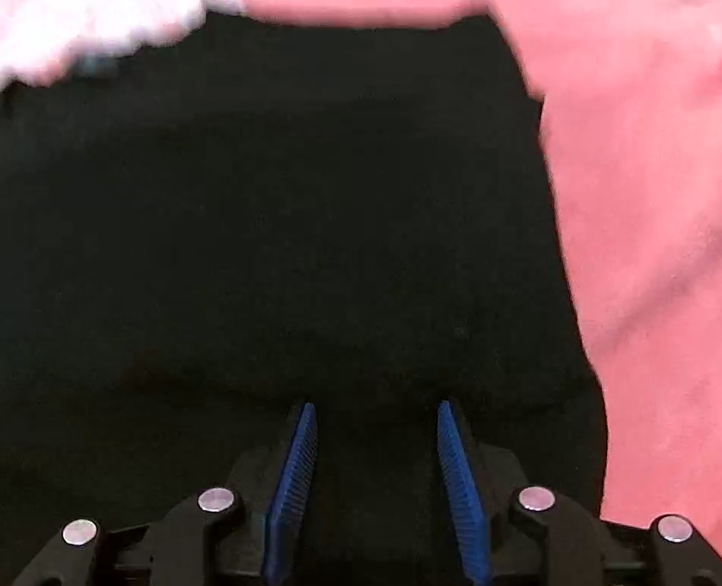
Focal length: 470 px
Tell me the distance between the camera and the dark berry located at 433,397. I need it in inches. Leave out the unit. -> Not in view
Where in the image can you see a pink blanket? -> 718,220
